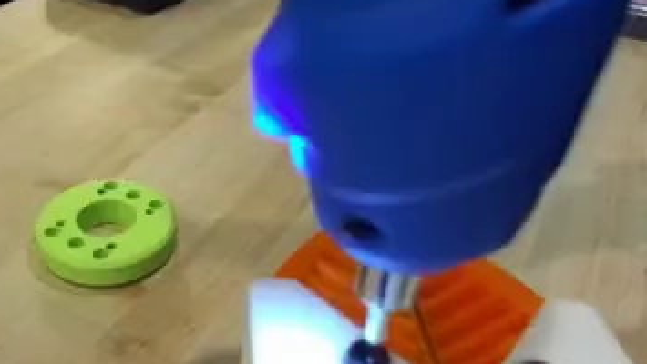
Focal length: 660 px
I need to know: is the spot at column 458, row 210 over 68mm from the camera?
yes
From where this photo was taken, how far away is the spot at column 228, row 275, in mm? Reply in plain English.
In camera coordinates, the spot at column 228, row 275 has a depth of 407mm.
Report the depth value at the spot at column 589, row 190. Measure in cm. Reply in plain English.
From the lens, the spot at column 589, row 190 is about 53.0cm away.
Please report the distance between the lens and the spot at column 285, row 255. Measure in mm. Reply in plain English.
The camera sees the spot at column 285, row 255 at a depth of 426mm.
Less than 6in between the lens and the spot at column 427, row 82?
yes
